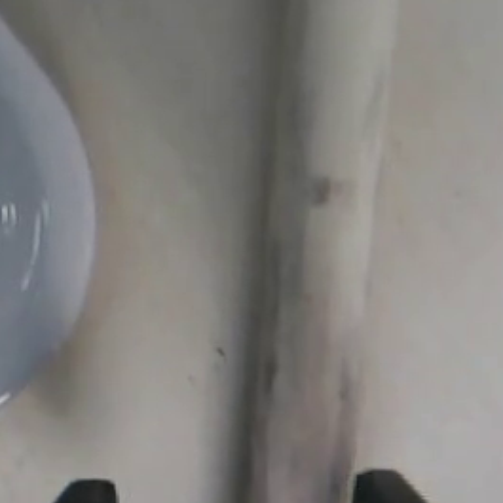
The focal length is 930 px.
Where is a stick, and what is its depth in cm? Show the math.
Location: (340, 33)
Edge pixels: (265, 317), (361, 327)
Size in pixels = sqrt((361 - 265)**2 + (327 - 317)**2) = 97 px
Actual size ~ 1.3 cm
Depth = focal length * actual size / size in pixels = 930 * 1.3 / 97 = 12.5 cm
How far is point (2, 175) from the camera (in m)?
0.124
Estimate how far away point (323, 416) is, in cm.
13.1
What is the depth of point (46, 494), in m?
0.137
